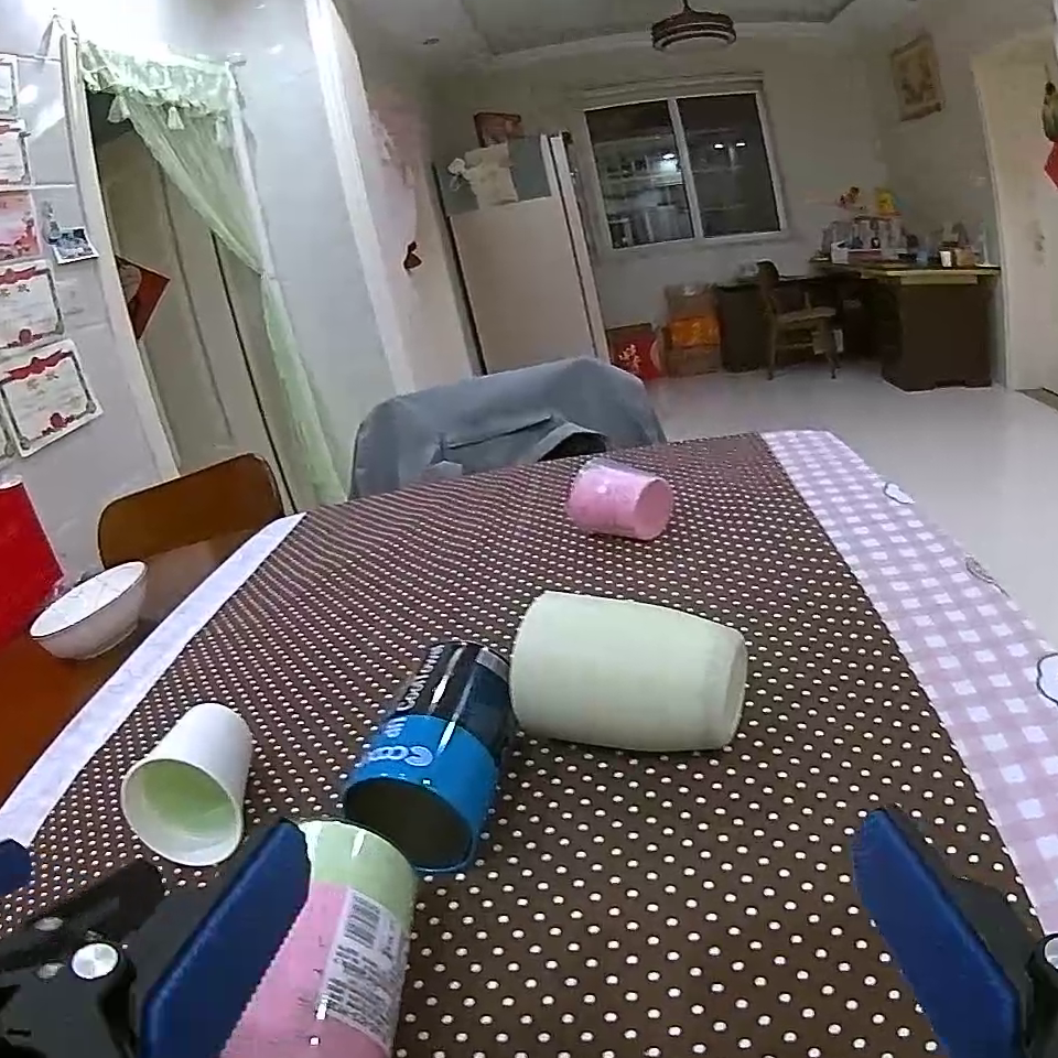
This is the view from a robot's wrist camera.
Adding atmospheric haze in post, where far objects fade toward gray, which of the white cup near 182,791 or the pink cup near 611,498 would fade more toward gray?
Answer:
the pink cup
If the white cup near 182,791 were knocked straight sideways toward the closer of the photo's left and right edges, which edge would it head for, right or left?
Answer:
left
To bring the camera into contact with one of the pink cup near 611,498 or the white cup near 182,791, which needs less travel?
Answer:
the white cup
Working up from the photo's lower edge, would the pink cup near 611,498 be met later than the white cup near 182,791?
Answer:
yes
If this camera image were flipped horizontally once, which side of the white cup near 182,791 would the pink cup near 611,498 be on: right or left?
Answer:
left
